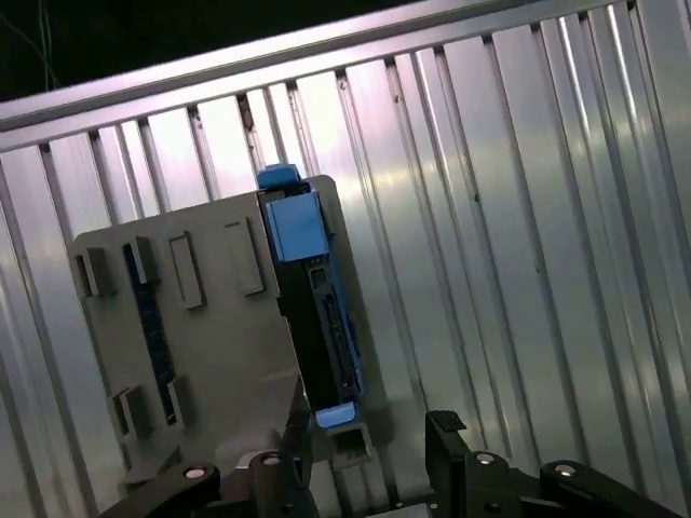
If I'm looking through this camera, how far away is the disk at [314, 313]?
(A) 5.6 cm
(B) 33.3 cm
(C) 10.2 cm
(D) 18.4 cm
(D)
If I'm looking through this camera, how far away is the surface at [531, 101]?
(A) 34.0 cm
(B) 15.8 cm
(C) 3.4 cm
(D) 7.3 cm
(A)
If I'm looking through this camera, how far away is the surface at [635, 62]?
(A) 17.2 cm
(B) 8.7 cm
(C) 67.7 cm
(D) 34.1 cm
(D)
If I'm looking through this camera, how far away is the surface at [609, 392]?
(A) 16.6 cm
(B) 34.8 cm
(B)
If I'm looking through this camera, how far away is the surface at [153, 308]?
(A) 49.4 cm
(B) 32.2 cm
(B)
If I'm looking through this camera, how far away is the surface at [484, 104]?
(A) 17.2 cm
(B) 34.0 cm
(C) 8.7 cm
(B)
